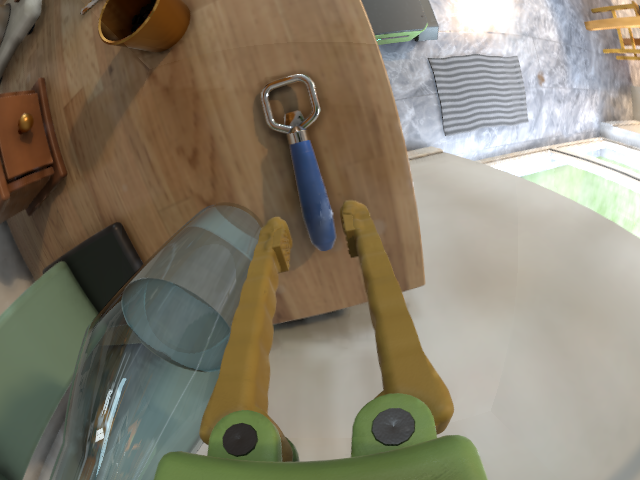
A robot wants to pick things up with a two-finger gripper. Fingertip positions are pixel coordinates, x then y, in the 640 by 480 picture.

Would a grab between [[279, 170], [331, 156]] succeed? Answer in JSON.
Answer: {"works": true}

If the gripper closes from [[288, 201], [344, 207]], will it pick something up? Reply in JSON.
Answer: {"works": true}

